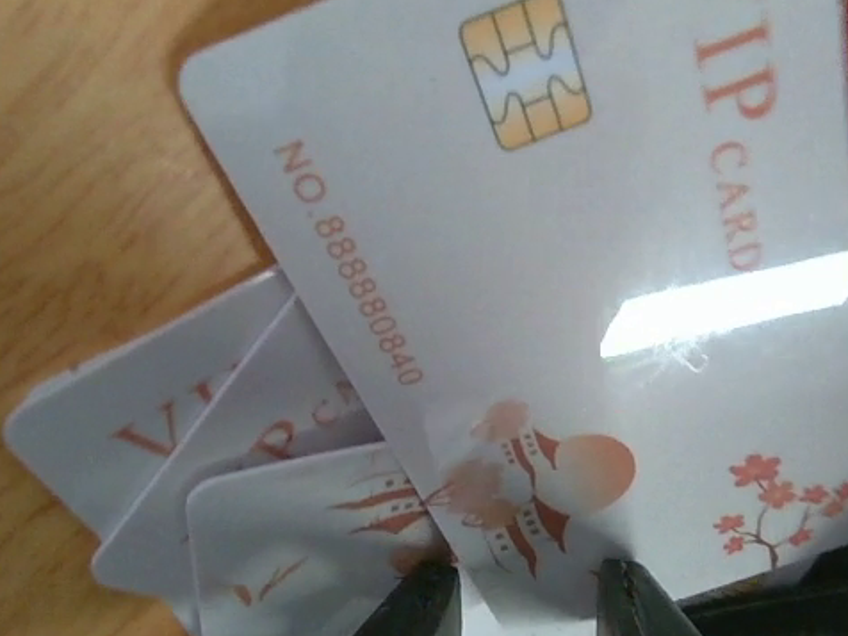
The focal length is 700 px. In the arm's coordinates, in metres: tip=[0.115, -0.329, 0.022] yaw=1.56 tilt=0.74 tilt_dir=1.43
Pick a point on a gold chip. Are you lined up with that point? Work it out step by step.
Gold chip: pixel (526, 72)
Going straight down, the gripper lands at: (527, 597)
Error right in the picture ≈ -0.001 m
Error up in the picture ≈ 0.068 m
Picture right, in the arm's axes = (cos(yaw), sin(yaw)) = (cos(1.56), sin(1.56)) = (0.011, 1.000)
Picture up, in the arm's axes = (-sin(yaw), cos(yaw)) = (-1.000, 0.011)
Move = error right · picture right + error up · picture up = -0.001 · (0.011, 1.000) + 0.068 · (-1.000, 0.011) = (-0.068, 0.000) m
Target = tip + move = (0.115, -0.329) + (-0.068, 0.000) = (0.047, -0.329) m
Length of the move = √((-0.068)² + 0.000²) = 0.068 m
Lined up (within 0.02 m)? 0.068 ≥ 0.02, so no
